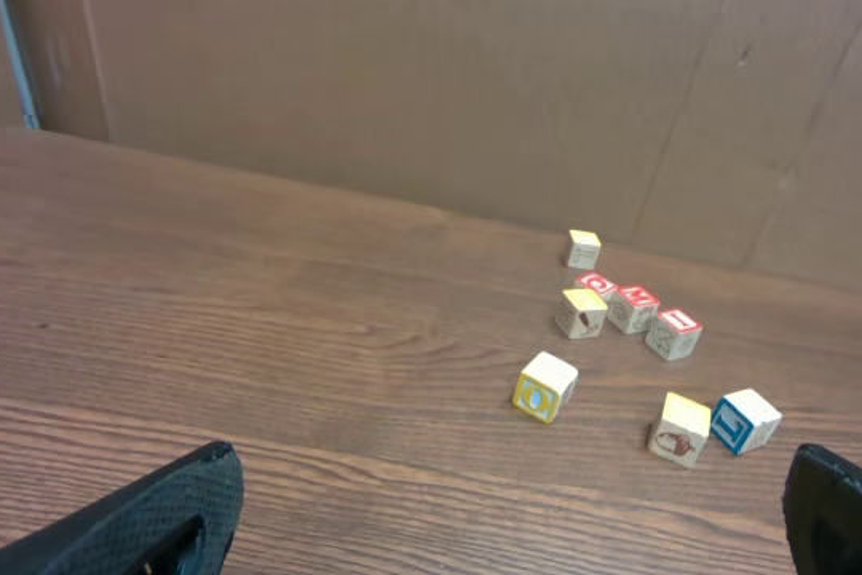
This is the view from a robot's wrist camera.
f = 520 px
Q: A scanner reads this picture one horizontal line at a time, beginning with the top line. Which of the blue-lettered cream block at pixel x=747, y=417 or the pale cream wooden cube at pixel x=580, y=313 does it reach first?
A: the pale cream wooden cube
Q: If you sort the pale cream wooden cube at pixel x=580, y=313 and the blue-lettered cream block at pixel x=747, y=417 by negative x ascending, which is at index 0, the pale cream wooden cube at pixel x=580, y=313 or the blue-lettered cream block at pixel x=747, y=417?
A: the blue-lettered cream block
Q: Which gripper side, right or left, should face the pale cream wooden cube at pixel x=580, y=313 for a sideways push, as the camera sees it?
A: right
